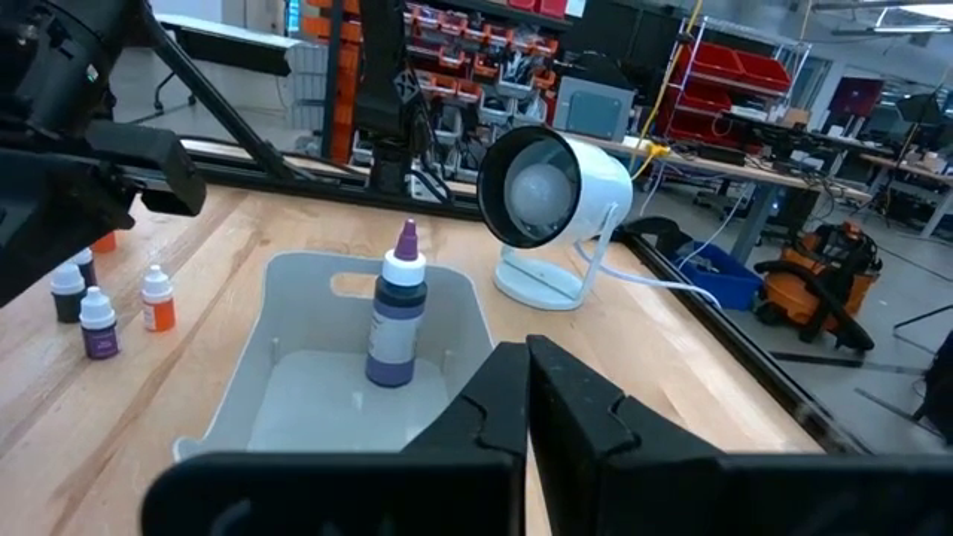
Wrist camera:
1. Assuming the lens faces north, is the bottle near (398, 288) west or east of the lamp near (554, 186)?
west
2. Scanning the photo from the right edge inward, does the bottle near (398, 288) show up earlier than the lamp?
no
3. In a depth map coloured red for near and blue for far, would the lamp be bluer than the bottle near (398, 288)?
yes
